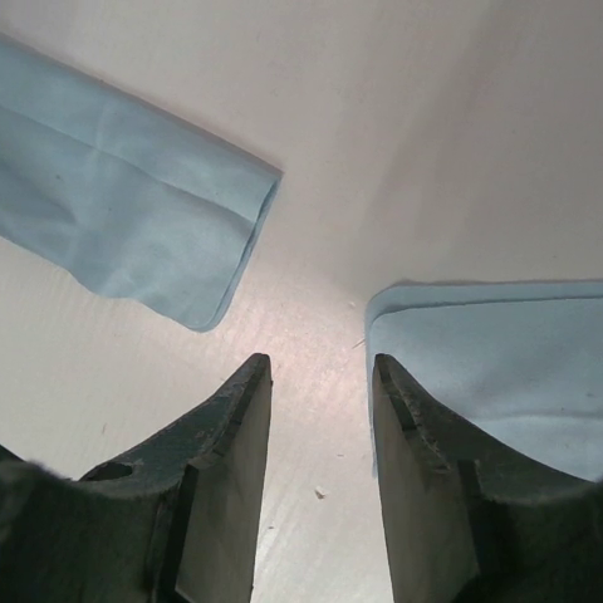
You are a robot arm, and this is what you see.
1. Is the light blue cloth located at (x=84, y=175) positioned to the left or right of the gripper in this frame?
left
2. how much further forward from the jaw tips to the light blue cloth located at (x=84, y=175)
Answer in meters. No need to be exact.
0.08 meters
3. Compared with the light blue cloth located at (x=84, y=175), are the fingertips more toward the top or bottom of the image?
bottom
